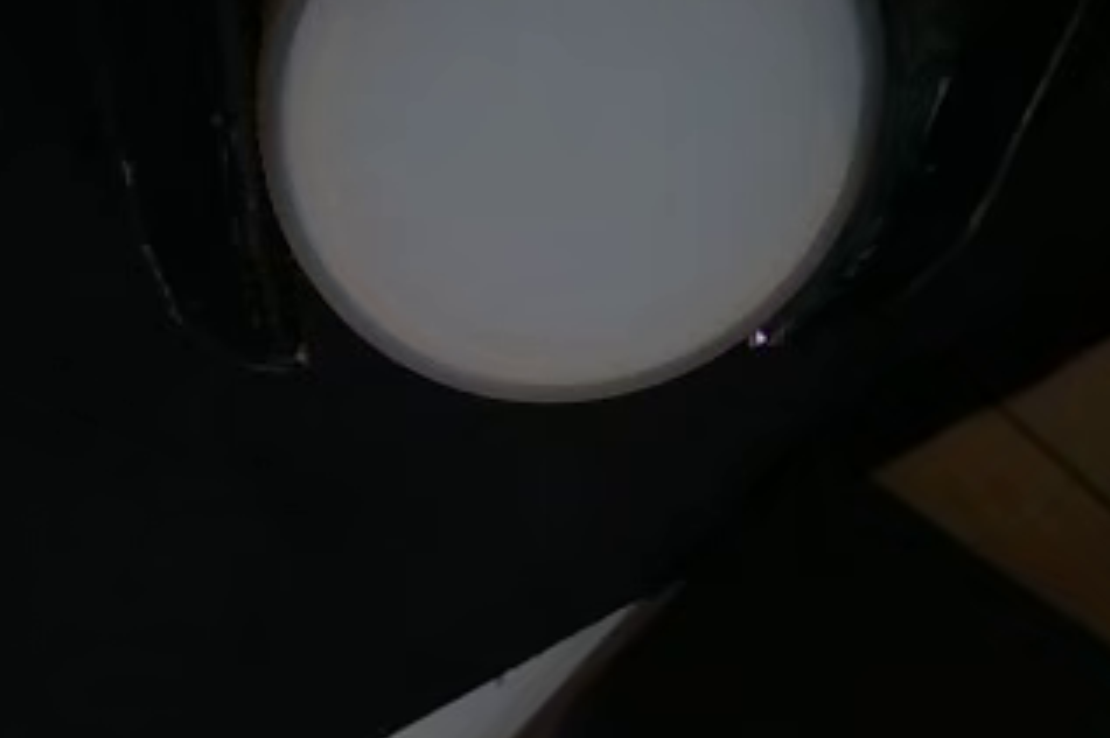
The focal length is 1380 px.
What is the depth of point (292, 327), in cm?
9.0
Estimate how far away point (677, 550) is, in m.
0.73
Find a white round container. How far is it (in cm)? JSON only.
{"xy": [569, 99], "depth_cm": 7.2}
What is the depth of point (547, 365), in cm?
7.9
